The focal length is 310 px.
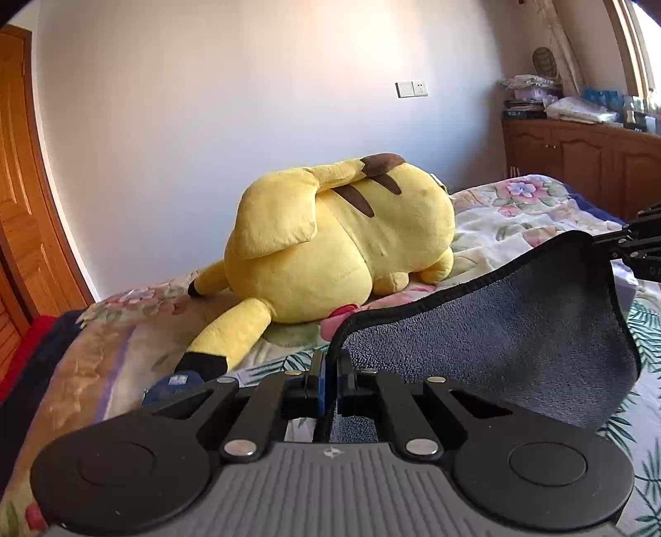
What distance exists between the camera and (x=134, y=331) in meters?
0.49

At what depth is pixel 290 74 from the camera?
115.9cm

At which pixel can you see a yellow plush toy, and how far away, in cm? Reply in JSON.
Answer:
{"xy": [331, 248], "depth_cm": 43.0}

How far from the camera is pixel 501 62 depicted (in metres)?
1.26

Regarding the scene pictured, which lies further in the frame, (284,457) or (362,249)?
(362,249)

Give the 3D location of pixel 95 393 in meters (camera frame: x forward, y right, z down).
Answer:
(0.335, -0.356, 0.161)

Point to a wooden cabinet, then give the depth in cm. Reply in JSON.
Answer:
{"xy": [578, 157], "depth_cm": 100.8}

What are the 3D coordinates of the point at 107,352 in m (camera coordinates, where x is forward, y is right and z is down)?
(0.425, -0.400, 0.117)

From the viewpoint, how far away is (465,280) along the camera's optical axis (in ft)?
1.60

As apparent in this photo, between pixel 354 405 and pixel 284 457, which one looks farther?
pixel 354 405

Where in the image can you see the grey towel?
[496, 331]

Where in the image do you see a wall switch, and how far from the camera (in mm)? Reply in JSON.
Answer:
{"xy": [407, 88], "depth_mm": 1287}

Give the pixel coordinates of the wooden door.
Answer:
(21, 174)

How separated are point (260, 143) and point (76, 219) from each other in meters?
1.06

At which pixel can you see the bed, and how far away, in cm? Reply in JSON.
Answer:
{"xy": [517, 215], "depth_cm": 66.3}

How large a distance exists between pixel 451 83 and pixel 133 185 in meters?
1.71

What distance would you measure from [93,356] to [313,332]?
40.1 cm

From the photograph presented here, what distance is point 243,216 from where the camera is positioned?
38.8cm

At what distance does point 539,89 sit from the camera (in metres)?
1.11

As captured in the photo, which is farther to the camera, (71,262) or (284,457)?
(71,262)

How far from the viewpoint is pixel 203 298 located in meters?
0.58

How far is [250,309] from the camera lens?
0.40 meters

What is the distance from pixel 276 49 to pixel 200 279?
119.0 centimetres
